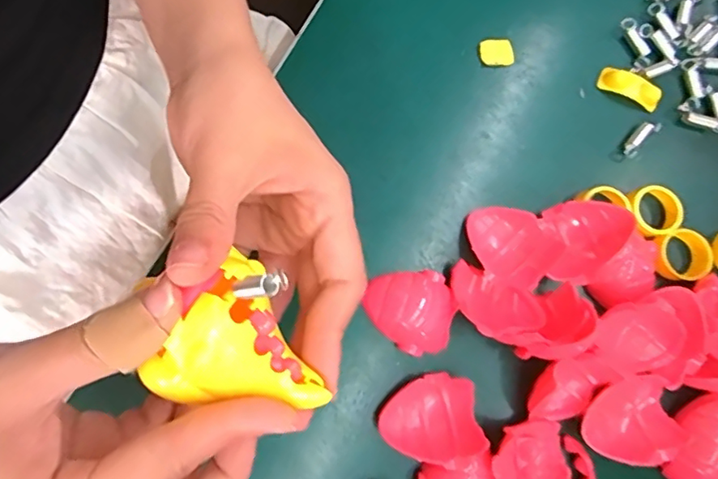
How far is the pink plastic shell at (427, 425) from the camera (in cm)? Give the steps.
Opposite edges: (377, 428), (481, 428)
Actual size ≈ 4.7 cm
Size in the image = 481 − 377 = 104 px
Focal length ≈ 540 px
Distance = focal length × actual size ÷ size in the image = 540 × 4.7 ÷ 104 = 24.4 cm
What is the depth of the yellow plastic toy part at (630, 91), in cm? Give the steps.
Opposite edges: (600, 72), (660, 100)
Actual size ≈ 3.6 cm
Size in the image = √((660 − 600)² + (100 − 72)²) = 66 px
Distance = focal length × actual size ÷ size in the image = 540 × 3.6 ÷ 66 = 29.5 cm
